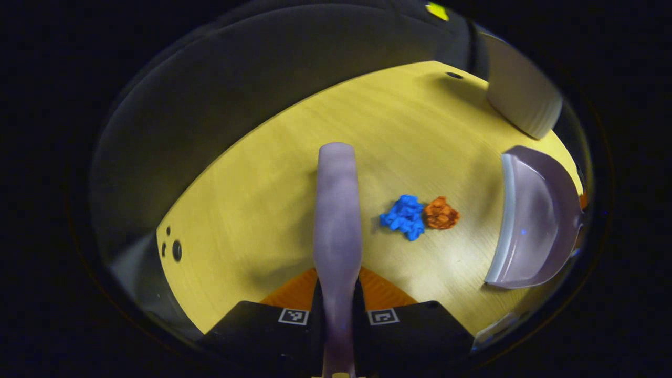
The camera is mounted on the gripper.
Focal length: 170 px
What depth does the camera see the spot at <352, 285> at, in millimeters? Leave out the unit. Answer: 94
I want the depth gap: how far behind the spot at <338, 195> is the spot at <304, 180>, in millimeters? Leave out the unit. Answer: 71
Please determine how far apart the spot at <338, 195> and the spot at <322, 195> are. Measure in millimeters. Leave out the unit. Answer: 13
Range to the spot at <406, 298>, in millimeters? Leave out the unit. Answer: 78
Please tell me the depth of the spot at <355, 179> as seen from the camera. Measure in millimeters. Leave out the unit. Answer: 129
